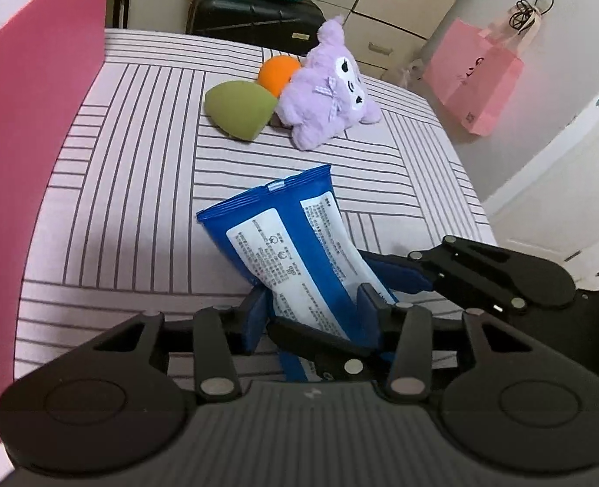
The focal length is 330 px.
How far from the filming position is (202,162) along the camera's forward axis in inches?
7.73

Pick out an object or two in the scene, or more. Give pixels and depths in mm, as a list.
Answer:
- striped table (134, 191): 170 mm
- green sponge (239, 108): 200 mm
- purple plush toy (328, 87): 219 mm
- orange sponge (279, 72): 219 mm
- pink paper bag (477, 79): 695 mm

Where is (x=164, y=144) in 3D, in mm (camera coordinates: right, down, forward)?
(-89, -63, 192)

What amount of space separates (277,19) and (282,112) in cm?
60.5

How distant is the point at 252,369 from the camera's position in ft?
0.494

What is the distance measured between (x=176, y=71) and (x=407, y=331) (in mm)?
254

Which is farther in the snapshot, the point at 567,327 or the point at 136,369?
the point at 567,327

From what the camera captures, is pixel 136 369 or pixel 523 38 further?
pixel 523 38

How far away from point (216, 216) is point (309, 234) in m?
0.047

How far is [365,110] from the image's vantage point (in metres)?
0.258

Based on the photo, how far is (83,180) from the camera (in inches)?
6.28

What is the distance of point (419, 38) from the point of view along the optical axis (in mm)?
936

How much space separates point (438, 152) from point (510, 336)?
10.84 inches

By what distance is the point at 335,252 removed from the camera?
164 millimetres

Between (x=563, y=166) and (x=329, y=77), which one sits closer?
(x=329, y=77)

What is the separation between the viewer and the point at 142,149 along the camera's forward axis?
18.4 cm

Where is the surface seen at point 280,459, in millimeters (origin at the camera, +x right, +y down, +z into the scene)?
(-3, 32, 40)

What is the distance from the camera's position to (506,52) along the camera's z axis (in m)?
0.596
